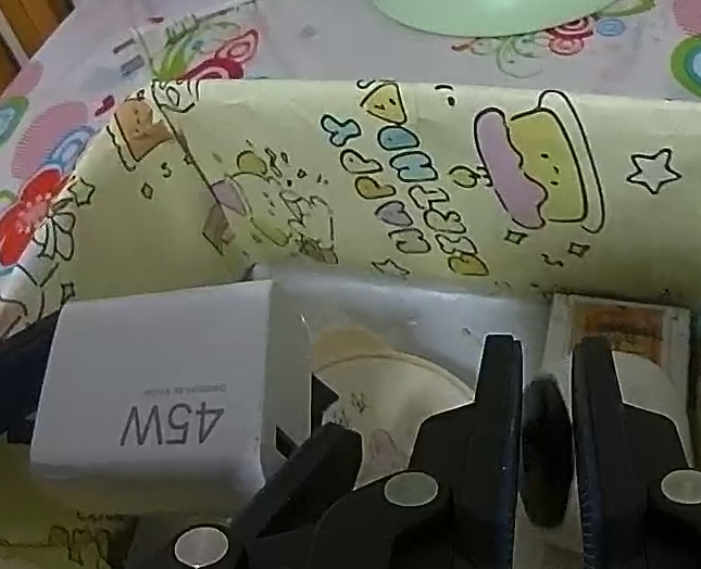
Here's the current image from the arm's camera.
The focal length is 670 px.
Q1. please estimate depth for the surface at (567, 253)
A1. Looks like 190 mm.

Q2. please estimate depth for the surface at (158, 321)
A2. Looks like 137 mm.

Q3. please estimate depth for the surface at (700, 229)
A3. Looks like 165 mm.

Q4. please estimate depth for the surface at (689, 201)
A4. Looks like 158 mm.

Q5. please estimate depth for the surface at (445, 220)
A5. Looks like 199 mm.

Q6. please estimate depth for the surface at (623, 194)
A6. Looks like 164 mm.

